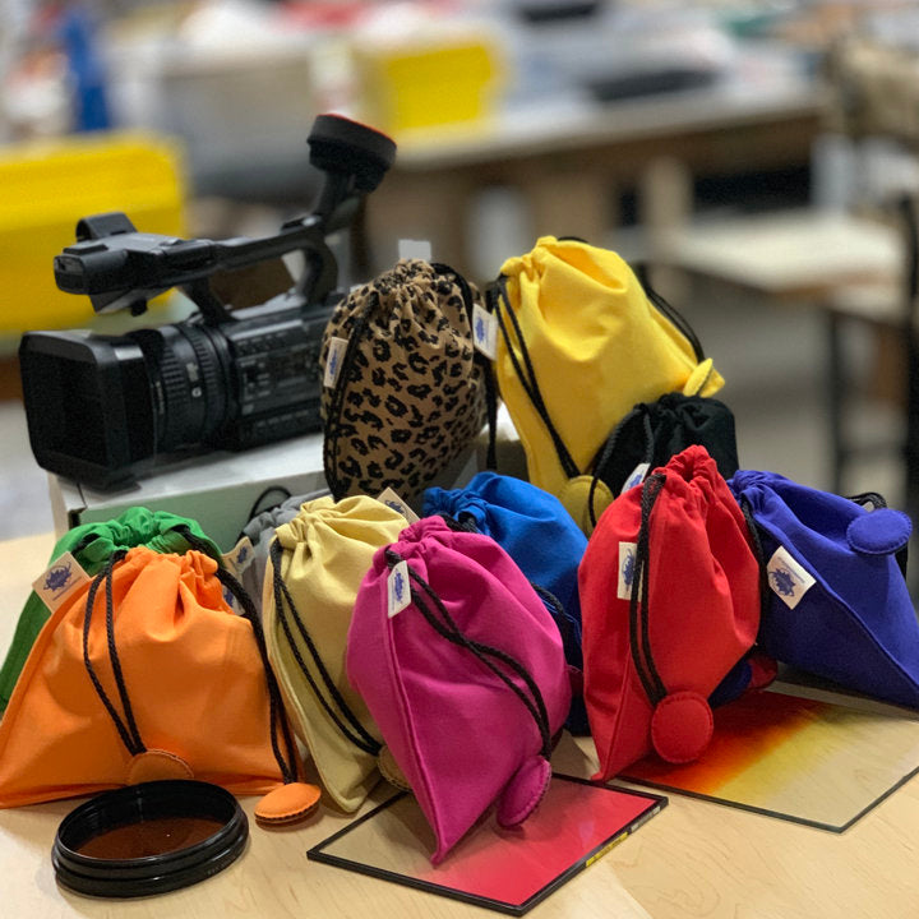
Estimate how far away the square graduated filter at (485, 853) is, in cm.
93.6
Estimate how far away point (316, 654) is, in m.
1.02
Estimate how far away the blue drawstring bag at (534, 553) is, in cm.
108.3
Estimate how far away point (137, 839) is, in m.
0.94
